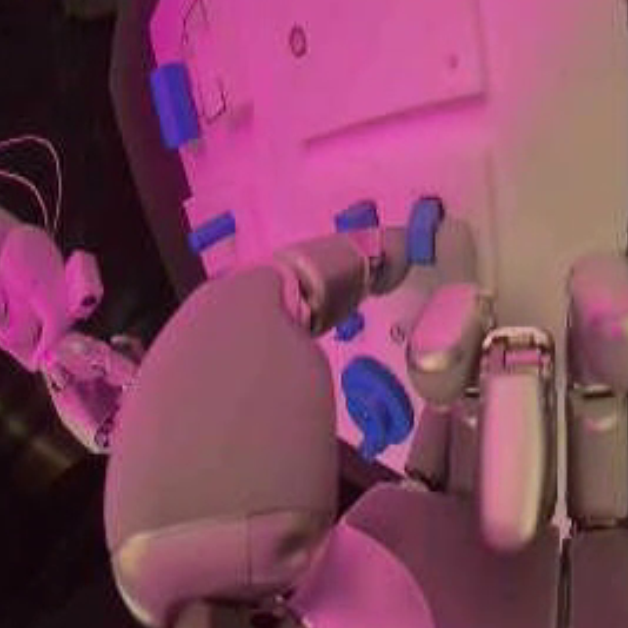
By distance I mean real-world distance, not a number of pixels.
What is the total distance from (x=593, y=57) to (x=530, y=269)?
70mm

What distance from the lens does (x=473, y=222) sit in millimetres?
115

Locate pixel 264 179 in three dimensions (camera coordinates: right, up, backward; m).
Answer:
(-0.037, 0.077, -0.225)

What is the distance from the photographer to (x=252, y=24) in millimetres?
168

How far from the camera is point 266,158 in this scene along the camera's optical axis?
21.2 cm

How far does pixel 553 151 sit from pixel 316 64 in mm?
113

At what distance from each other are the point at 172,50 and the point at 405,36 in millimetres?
266

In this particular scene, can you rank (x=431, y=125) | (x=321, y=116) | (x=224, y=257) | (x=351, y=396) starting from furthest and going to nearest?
1. (x=224, y=257)
2. (x=351, y=396)
3. (x=321, y=116)
4. (x=431, y=125)

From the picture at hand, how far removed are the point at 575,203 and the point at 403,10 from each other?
8.7cm

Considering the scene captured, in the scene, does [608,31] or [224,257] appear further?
[224,257]

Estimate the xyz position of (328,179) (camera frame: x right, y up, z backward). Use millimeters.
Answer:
(7, 60, -173)

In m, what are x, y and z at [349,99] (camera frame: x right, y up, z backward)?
(0.013, 0.079, -0.134)

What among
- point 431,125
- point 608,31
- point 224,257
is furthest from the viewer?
point 224,257

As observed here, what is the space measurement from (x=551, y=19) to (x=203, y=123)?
27.5 centimetres

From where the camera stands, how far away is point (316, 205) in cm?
18.9

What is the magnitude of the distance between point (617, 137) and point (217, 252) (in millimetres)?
333

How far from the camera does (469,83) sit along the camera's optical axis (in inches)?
3.63

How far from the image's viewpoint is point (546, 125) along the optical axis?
82 mm

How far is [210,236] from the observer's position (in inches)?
9.97

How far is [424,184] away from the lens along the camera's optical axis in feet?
0.41

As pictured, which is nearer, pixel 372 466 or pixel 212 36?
pixel 212 36

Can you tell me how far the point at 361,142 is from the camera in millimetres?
146

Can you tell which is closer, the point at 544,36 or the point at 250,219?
the point at 544,36
